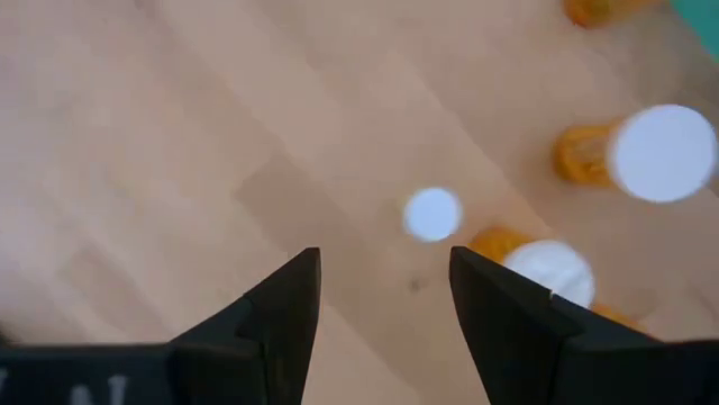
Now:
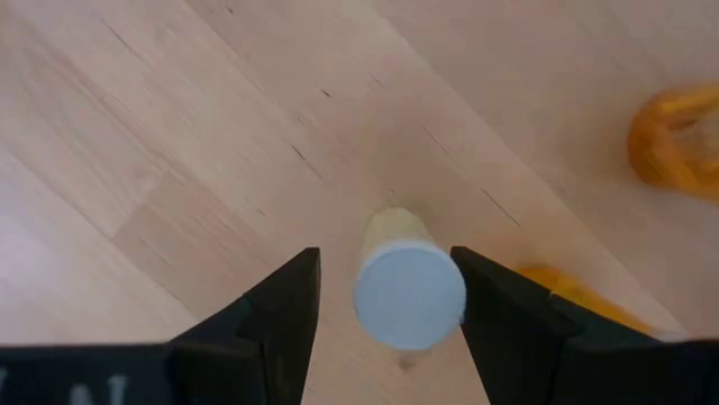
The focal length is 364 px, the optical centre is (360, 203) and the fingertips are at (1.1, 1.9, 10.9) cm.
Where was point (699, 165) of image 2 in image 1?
[588, 168]
